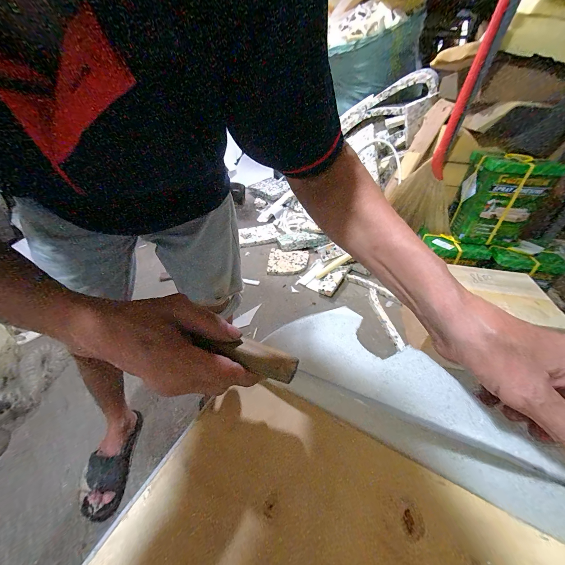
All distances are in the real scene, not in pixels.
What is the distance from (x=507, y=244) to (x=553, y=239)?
14.4 centimetres

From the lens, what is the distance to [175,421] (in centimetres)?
86.4

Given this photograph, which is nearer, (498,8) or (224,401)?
(224,401)

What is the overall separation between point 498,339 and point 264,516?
0.212 meters

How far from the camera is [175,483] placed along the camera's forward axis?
20.2 cm

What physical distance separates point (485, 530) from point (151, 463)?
89.0 cm

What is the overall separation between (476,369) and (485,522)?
4.70 inches

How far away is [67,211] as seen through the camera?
14.73 inches

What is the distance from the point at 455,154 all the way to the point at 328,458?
1471 mm

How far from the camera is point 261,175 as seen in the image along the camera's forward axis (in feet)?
8.693

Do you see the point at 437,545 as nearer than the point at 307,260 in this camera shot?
Yes

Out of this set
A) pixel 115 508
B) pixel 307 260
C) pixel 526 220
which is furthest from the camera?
pixel 307 260

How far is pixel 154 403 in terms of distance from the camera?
872 mm

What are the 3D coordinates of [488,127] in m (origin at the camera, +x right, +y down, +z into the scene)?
(0.896, -0.675, 1.079)

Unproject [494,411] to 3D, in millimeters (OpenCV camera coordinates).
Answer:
(172, 105, 201)

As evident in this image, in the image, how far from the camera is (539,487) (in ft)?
0.584

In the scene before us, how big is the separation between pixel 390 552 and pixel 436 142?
61.84 inches

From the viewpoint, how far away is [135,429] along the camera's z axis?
0.800 meters

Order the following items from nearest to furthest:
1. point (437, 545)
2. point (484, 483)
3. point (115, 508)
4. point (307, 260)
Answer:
1. point (437, 545)
2. point (484, 483)
3. point (115, 508)
4. point (307, 260)

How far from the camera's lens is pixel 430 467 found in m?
0.211

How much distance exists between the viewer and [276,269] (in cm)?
152.4

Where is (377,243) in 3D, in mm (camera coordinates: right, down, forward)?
(93, -38, 243)
